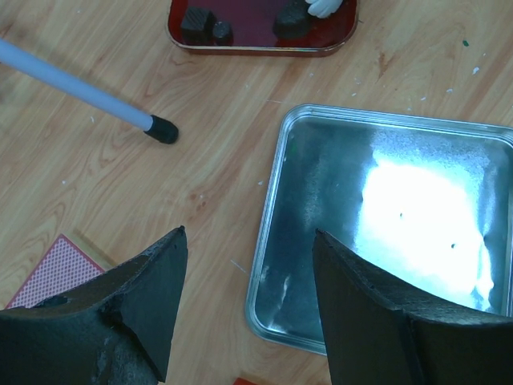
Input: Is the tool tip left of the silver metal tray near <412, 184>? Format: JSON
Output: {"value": true}
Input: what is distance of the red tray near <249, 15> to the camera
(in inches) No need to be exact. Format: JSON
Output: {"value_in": 12}
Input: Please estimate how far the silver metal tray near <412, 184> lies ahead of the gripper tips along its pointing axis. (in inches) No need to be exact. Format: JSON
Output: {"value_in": 4}
